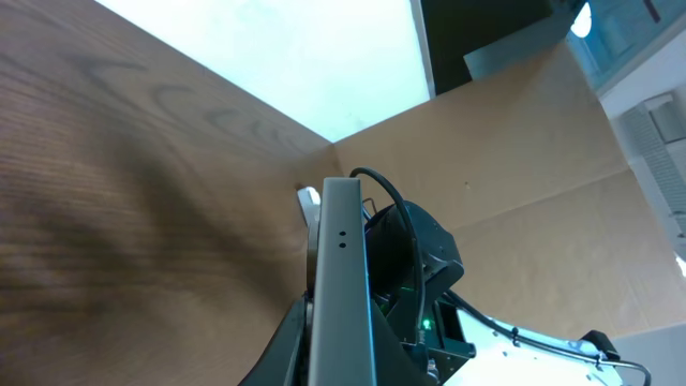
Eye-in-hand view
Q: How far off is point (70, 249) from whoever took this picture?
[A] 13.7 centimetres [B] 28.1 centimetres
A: [B]
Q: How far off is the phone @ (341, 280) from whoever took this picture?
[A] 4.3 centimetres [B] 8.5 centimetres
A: [B]
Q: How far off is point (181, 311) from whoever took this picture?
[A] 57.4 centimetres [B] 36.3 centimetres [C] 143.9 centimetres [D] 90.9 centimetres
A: [B]
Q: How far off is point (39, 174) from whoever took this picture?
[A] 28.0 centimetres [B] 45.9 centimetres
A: [A]
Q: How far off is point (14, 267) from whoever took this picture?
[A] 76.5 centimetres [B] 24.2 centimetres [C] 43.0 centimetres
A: [B]
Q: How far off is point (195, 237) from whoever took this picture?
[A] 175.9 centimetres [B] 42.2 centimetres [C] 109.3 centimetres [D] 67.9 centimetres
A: [B]
